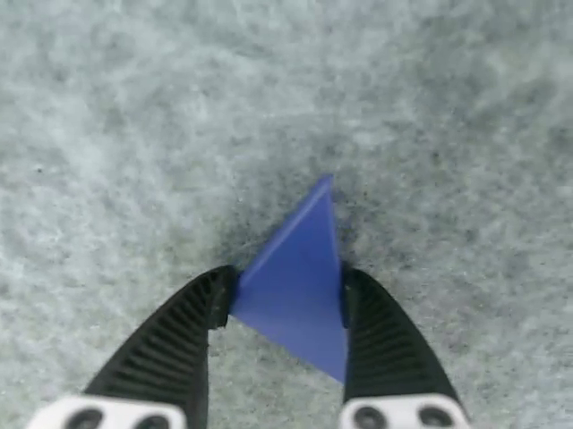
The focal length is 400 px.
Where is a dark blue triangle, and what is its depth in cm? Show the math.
Pixel: (300, 277)
Edge pixels: (236, 285), (341, 278)
Apparent size = sqrt((341 - 236)**2 + (285 - 278)**2) = 105 px
Actual size ~ 2.9 cm
Depth = focal length * actual size / apparent size = 400 * 2.9 / 105 = 11.0 cm
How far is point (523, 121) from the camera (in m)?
0.105
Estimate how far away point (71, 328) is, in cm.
12.6
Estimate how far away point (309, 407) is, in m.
0.141
